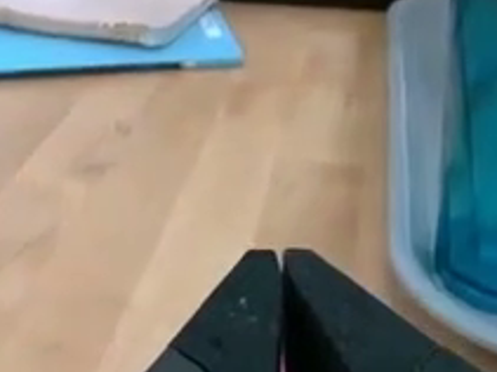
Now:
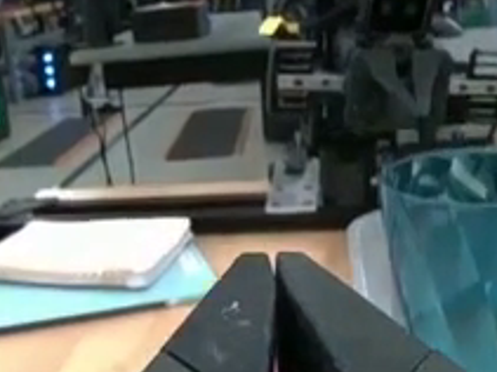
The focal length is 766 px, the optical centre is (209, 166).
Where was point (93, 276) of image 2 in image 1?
[103, 28]
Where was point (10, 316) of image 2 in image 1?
[11, 62]
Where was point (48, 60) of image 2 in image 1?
out of view
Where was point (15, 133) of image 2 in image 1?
out of view
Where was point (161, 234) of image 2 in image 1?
out of view
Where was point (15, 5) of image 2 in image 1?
out of view
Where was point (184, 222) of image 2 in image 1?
out of view
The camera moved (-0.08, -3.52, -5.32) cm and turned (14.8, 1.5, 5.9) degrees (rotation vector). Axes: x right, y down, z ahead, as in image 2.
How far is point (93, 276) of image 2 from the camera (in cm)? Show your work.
In image 1: (103, 28)
Lens distortion: small
Corrected for the turn = (103, 28) rotated by (-14.8, -1.5, -5.9) degrees = (80, 240)
Shift in y = 240 - 276 = -36 px
Pixels from centre = 240 - 166 = 74 px
Depth = (focal length · move down - pixels from centre · move ahead) / shift = (766 · (-3.52) - 74 · (-5.32)) / (-36) = (-2696.32 - (-393.68)) / (-36) = -2302.64 / (-36) = 64.0 cm
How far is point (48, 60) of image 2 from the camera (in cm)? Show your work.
In image 1: out of view, so can't triangulate
Depth by eye ≈ 603.1 cm
